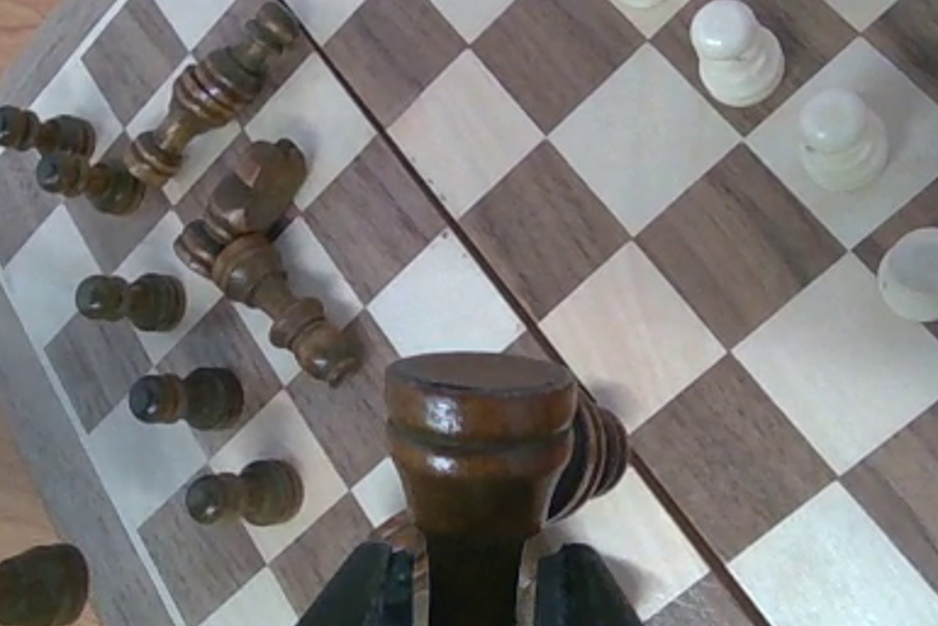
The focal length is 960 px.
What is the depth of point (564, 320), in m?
0.204
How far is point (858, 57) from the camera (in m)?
0.185
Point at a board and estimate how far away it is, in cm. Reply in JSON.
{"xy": [846, 520], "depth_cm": 17.5}
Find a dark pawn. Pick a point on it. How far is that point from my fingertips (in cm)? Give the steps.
Where the fingertips would meet: pixel (483, 583), depth ≈ 9.6 cm
Dark pawn: pixel (154, 300), depth ≈ 24.2 cm
Forward = object depth - fingertip depth = 24.2 - 9.6 = 14.6 cm
Right of the fingertips ≈ -8.1 cm
Down from the fingertips ≈ -2.2 cm
Straight-line distance = √(forward² + right² + down²) = √(14.6² + (-8.1)² + (-2.2)²) = 16.8 cm
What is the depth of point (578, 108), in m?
0.209
